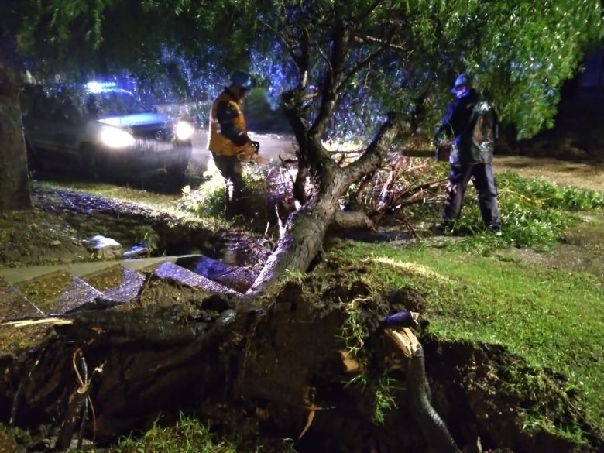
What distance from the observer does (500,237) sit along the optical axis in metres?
6.39

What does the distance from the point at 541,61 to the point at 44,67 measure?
17.7 feet

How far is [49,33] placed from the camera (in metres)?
5.14

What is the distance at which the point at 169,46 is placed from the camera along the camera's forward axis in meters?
5.80

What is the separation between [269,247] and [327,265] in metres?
1.83

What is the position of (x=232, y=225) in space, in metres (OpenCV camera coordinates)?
(-0.98, -0.01, 7.91)

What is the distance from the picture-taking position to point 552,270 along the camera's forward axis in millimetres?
5234

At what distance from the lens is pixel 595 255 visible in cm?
577

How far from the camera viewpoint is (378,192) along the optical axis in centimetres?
766

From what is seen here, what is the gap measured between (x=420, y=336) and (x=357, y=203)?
3.71 meters

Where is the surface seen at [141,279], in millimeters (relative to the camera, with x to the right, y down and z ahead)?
(-1504, 500, 5242)

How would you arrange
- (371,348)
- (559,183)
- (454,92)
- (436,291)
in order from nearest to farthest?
(371,348), (436,291), (454,92), (559,183)

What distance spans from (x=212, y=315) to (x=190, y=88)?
4.43 metres

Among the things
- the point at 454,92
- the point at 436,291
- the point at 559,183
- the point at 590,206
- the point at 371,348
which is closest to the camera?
the point at 371,348

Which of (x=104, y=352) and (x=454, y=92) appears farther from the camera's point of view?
(x=454, y=92)

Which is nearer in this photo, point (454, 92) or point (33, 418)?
point (33, 418)

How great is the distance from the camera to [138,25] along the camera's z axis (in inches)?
212

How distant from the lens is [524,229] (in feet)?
21.0

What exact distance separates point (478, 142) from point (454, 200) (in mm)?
760

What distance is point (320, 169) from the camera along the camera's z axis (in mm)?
6289

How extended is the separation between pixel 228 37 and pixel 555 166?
786cm

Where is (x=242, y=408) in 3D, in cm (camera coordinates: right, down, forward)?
(-35, 106, 327)

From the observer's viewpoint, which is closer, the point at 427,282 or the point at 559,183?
the point at 427,282
